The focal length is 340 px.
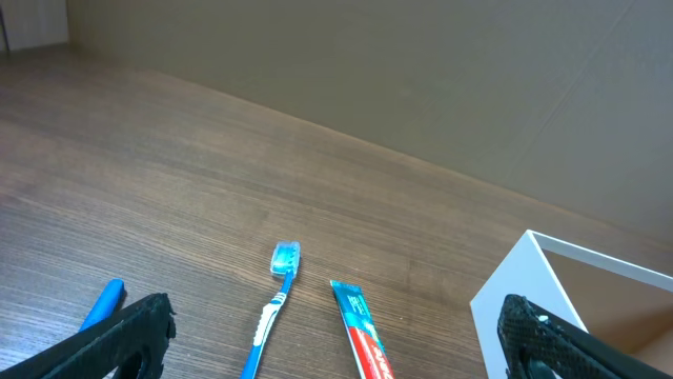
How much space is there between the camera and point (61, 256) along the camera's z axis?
0.853ft

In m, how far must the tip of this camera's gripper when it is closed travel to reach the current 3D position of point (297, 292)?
0.211

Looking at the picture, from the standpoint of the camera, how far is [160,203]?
33.7cm

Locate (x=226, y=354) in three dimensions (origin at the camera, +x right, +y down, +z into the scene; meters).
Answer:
(-0.077, 0.114, 0.235)

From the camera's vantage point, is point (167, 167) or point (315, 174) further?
point (315, 174)

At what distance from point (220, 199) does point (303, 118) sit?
0.279 metres

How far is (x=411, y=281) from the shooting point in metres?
0.349

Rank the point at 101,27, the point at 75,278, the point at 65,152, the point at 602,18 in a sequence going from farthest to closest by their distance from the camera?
the point at 101,27, the point at 602,18, the point at 65,152, the point at 75,278

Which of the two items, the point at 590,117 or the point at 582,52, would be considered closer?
the point at 582,52

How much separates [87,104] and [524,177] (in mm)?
677

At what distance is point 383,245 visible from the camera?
38.2 centimetres

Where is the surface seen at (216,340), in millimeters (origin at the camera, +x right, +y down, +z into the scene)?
(-86, 107, 242)

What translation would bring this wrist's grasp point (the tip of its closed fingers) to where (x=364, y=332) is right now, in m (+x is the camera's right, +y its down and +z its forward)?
(0.022, 0.075, 0.167)

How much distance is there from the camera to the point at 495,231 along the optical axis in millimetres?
479

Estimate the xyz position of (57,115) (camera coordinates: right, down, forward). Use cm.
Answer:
(-33.7, -9.1, 40.7)

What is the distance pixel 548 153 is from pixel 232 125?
1.678 ft

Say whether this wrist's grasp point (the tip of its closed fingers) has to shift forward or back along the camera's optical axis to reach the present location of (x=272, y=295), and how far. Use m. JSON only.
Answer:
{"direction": "forward", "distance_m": 0.191}

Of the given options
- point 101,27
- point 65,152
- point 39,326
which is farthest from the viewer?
point 101,27

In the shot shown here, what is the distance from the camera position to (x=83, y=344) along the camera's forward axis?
0.065 metres

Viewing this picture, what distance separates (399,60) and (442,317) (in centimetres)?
38.0

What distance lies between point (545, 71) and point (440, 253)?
12.90 inches

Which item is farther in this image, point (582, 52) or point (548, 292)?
point (582, 52)

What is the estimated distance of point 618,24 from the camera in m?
0.456

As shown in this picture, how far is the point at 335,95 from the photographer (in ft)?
1.873

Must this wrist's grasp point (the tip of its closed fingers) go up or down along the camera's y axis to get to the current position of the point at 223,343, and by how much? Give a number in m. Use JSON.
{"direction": "down", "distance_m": 0.075}

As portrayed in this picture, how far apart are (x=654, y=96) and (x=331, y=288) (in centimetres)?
55.4

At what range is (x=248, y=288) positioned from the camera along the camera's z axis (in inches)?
11.24
